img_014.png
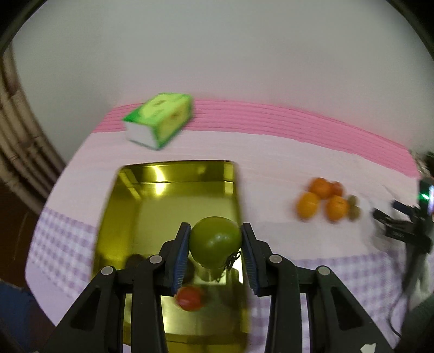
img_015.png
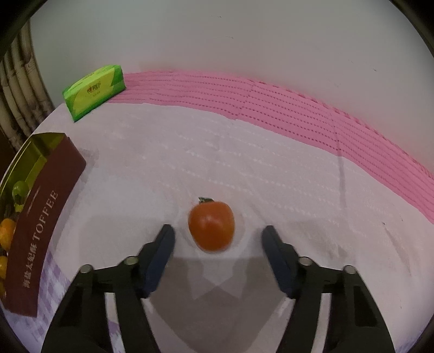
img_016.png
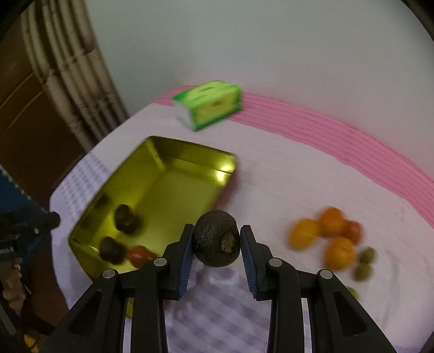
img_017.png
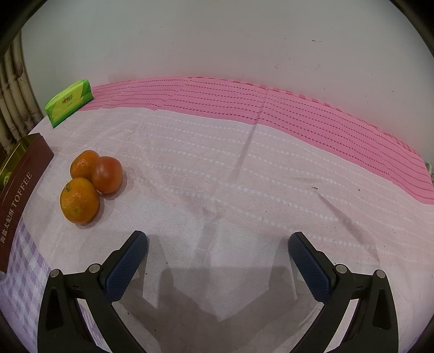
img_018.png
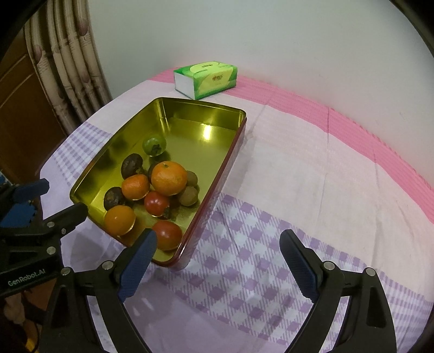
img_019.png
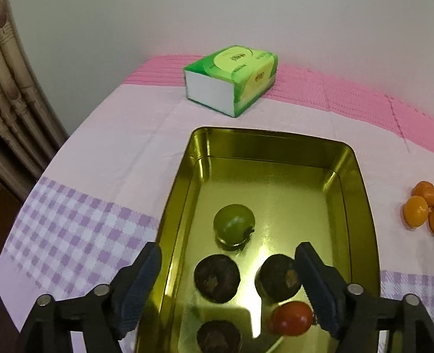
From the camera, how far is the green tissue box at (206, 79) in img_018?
318 mm
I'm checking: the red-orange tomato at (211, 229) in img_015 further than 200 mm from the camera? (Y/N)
N
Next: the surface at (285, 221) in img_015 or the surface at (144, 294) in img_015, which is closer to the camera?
the surface at (144, 294) in img_015
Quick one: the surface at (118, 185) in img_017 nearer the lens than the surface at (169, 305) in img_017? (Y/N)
N
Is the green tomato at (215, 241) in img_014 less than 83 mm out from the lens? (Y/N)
N
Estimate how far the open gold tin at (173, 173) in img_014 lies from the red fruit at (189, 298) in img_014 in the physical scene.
170 mm
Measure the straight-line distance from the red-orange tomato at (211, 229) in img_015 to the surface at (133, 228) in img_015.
70 mm
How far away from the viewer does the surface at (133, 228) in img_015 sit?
123 mm
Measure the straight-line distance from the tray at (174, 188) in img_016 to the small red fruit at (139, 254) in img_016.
118 mm
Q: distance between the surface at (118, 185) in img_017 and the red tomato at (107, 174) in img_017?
16 mm
